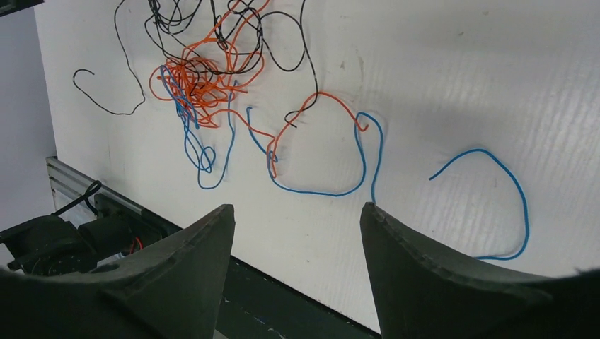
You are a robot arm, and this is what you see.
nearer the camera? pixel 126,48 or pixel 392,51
Pixel 392,51.
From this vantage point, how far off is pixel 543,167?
7.7in.
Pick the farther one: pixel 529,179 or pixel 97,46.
Pixel 97,46.
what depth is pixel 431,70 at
8.5in.
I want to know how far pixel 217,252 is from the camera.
4.6in.
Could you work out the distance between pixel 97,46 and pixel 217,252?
18.4in.
